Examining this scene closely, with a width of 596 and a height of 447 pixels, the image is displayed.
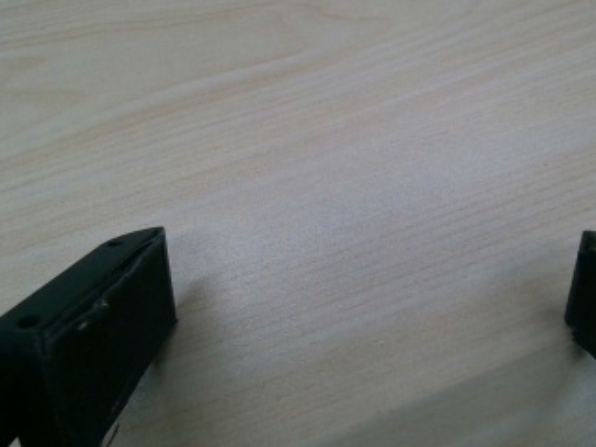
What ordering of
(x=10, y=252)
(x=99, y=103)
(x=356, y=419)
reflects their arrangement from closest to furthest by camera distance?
(x=356, y=419), (x=10, y=252), (x=99, y=103)

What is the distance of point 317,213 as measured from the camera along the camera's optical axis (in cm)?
11.7

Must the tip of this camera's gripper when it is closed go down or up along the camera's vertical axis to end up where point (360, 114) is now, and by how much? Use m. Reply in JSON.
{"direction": "up", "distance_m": 0.043}

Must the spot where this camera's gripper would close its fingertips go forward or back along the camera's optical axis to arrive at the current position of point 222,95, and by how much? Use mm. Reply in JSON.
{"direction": "forward", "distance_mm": 26}

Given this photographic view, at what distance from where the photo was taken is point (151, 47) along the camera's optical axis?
0.150 metres

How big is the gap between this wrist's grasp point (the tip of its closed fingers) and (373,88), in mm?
57

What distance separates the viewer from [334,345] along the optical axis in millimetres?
102

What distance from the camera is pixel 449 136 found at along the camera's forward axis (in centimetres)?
12.3

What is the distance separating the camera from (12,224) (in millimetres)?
124

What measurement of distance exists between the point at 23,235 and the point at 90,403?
7.6cm

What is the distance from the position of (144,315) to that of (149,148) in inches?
2.64

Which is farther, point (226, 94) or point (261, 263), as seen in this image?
point (226, 94)

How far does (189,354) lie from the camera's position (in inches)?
4.12

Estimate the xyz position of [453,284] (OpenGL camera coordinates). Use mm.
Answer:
(42, -16, -105)

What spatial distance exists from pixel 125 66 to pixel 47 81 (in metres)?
0.027

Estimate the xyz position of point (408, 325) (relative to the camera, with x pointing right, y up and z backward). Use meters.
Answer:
(0.029, -0.026, -0.102)

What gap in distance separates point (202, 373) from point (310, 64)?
104 mm

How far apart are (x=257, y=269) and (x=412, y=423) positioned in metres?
0.055

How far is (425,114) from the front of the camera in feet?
0.419

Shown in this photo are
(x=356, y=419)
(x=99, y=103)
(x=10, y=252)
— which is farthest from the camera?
(x=99, y=103)

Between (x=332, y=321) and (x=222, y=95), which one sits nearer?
(x=332, y=321)

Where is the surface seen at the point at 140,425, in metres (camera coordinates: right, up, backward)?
(-0.037, -0.048, -0.099)

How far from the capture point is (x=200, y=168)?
0.416 ft

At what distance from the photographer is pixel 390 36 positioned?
0.141 m

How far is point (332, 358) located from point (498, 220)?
0.198ft

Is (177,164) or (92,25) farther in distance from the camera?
(92,25)

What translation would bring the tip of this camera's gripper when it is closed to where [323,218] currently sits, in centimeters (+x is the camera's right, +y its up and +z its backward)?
(-1.2, 0.9, -0.4)
